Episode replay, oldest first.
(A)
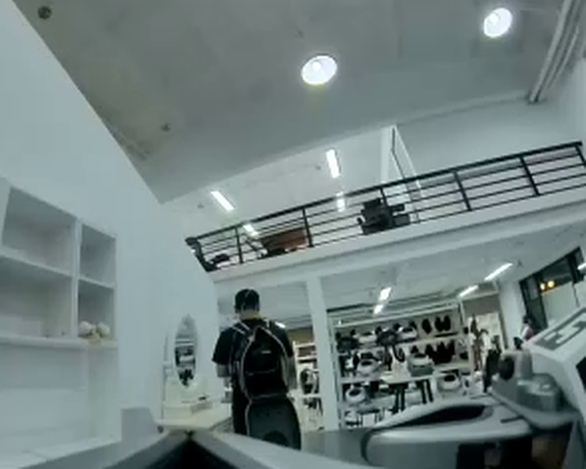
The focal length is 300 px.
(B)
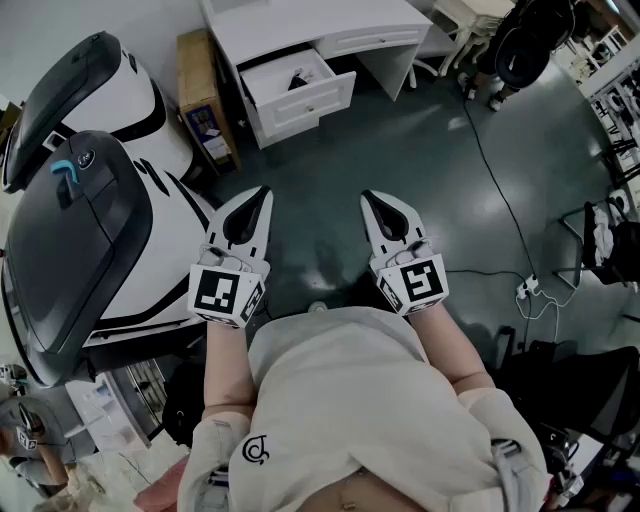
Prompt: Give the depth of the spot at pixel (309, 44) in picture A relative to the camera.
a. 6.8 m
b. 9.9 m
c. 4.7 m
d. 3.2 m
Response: c

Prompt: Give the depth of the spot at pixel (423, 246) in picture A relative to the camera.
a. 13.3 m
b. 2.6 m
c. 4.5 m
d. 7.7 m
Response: c

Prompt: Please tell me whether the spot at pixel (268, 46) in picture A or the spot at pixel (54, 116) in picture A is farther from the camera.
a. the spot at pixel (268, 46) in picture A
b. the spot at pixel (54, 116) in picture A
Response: a

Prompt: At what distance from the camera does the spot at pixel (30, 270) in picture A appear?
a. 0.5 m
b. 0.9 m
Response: b

